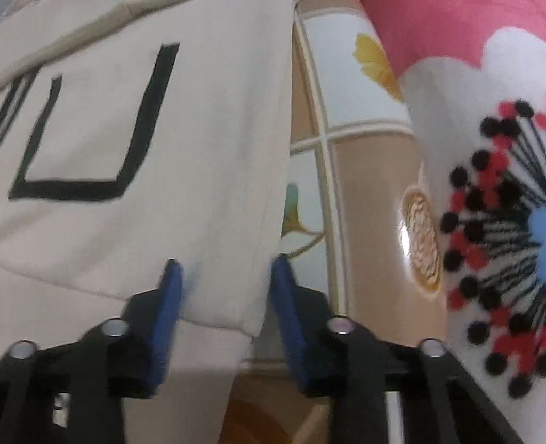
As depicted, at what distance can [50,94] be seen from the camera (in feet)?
0.642

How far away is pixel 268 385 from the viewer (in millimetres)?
108

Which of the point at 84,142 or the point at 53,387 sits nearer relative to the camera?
the point at 53,387

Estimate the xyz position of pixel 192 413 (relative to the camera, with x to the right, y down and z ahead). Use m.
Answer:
(-0.028, 0.077, 0.107)

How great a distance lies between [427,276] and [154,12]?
0.881 ft

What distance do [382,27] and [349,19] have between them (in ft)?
0.075

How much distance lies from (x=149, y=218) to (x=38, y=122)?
145mm

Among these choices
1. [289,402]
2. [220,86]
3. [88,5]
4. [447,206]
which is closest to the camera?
[289,402]

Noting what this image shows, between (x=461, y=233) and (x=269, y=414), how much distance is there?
0.349 feet

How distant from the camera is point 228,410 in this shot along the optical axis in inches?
4.29

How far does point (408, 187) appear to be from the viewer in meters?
0.123

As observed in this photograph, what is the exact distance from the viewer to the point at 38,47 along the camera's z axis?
0.228m

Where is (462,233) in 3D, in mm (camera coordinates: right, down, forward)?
(83, 7, 122)

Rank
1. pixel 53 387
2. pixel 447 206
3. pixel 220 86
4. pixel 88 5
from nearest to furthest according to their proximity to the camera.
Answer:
pixel 53 387 < pixel 447 206 < pixel 220 86 < pixel 88 5

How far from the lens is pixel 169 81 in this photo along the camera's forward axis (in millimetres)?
173

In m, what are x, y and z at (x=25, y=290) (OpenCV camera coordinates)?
(-0.140, 0.045, 0.140)

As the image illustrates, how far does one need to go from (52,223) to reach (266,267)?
127 mm

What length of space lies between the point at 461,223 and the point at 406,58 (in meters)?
0.095

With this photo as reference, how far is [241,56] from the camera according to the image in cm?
16.7

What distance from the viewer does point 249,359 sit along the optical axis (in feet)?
0.374

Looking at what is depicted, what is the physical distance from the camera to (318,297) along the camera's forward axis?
0.096 meters

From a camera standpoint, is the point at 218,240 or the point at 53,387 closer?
the point at 53,387
